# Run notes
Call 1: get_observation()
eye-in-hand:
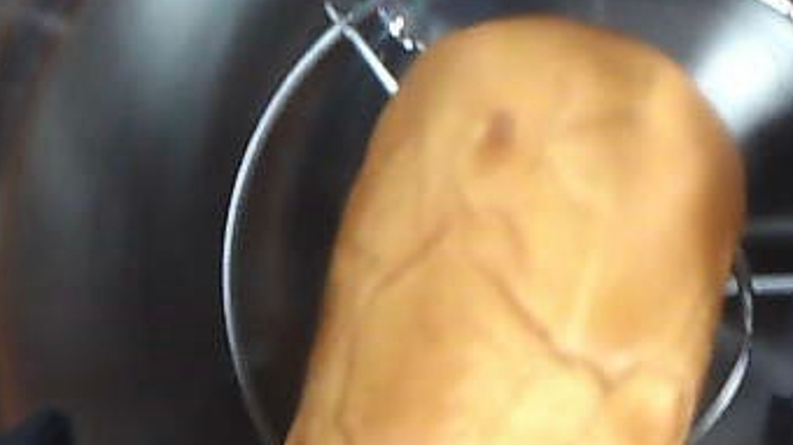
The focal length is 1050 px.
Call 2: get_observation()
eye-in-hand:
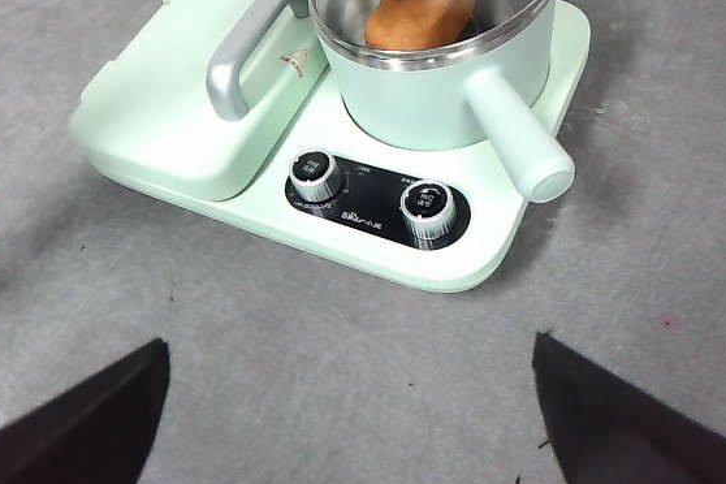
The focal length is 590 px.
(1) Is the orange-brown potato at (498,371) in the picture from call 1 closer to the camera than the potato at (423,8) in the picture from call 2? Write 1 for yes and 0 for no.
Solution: 1
